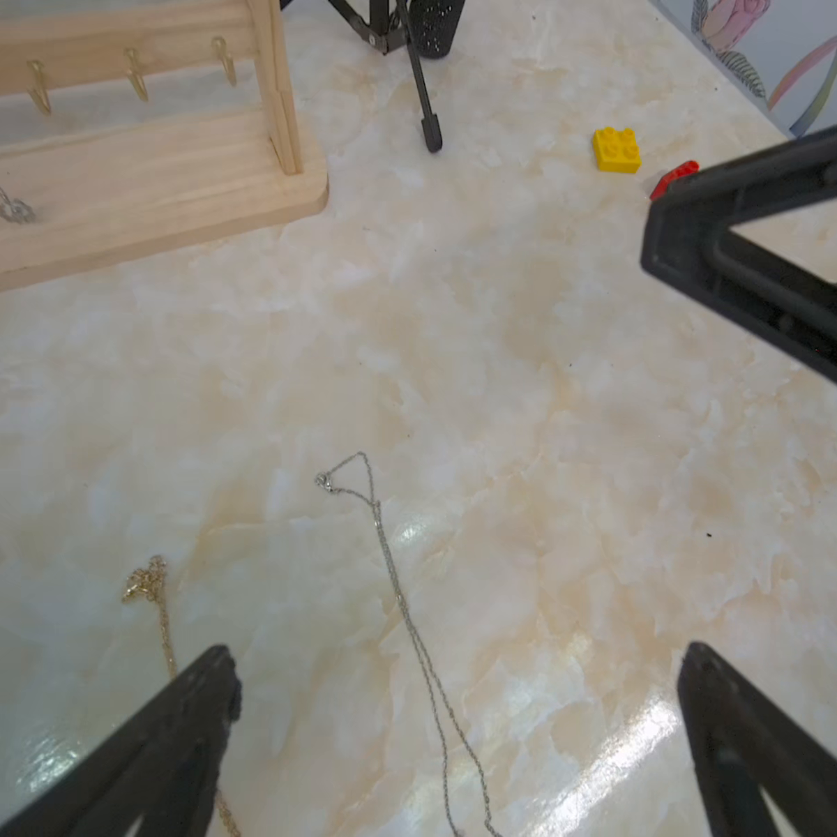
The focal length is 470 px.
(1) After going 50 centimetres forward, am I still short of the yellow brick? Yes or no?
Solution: No.
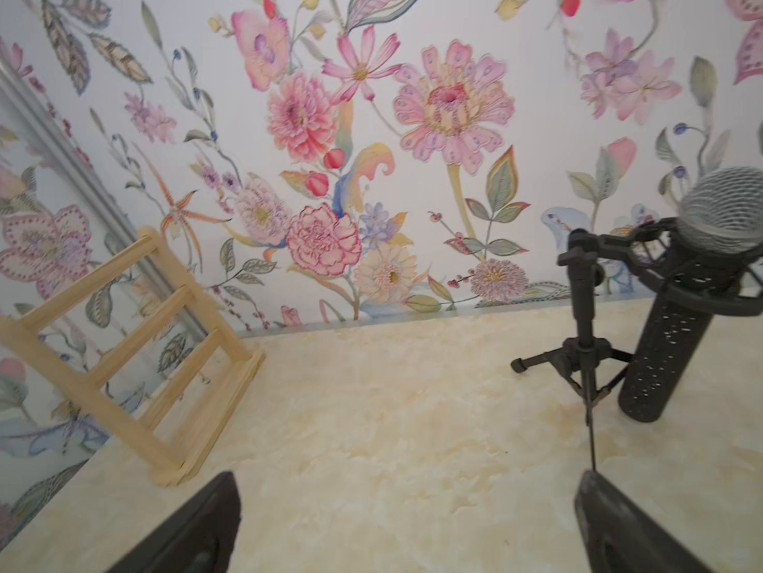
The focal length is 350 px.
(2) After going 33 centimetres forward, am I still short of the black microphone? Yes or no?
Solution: No.
